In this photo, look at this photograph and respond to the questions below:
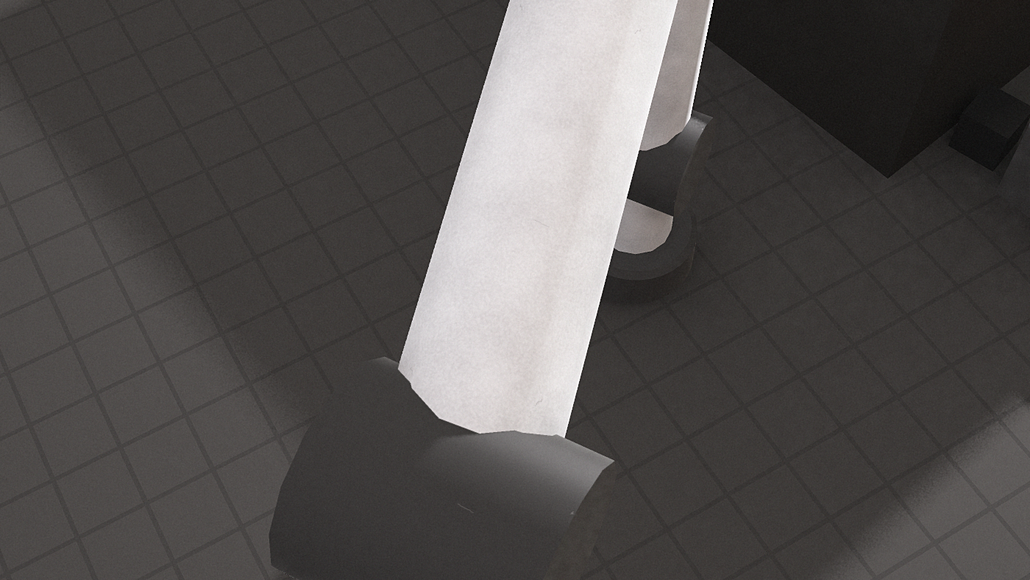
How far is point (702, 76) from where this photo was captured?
35.91 inches

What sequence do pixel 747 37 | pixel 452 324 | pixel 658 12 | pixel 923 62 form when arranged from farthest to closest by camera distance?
pixel 747 37 → pixel 923 62 → pixel 658 12 → pixel 452 324

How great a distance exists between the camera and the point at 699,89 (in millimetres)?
906

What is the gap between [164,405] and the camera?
0.777m

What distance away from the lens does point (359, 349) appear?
0.796 meters

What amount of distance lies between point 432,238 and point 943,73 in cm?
33.6

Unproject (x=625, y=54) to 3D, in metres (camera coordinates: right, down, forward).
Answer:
(0.030, -0.063, 0.344)

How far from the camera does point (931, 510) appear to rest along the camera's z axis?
28.90 inches

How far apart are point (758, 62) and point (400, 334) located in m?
0.320

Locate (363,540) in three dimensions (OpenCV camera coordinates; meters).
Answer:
(-0.035, 0.058, 0.299)

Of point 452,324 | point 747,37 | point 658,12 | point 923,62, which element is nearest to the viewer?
point 452,324

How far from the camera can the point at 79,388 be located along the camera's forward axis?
30.87 inches

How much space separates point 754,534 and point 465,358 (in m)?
0.455

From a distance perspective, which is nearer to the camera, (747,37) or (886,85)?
(886,85)

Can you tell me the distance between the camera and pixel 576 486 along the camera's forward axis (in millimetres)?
299

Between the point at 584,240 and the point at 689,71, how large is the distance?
36.3 centimetres

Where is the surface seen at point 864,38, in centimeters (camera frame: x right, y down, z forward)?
(21.7, -15.6, 80.1)

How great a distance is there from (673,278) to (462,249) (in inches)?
19.01

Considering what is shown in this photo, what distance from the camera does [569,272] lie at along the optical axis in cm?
32.6

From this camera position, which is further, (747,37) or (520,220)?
(747,37)

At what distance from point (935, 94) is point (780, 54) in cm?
11.1

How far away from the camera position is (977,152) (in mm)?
862

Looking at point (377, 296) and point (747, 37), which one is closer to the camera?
point (377, 296)
